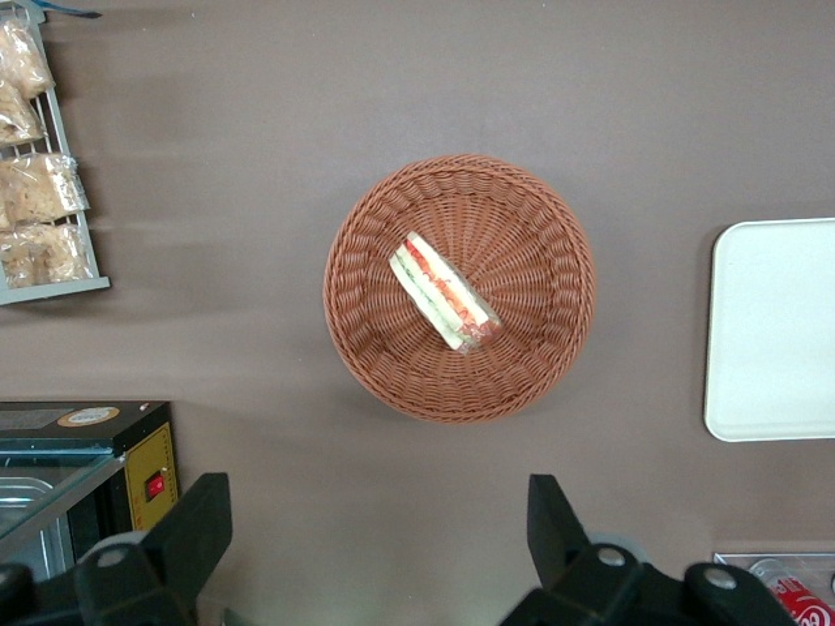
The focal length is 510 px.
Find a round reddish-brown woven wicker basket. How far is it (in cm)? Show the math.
Location: (390, 351)
Endpoints: (324, 289), (594, 289)
Size in the image = 594 − 324 = 270 px
Real size ≈ 29.1 cm
Distance = focal length × real size / size in the image = 510 × 29.1 / 270 = 55.0 cm
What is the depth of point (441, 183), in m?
0.547
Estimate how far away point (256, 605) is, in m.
0.687
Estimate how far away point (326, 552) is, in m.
0.670
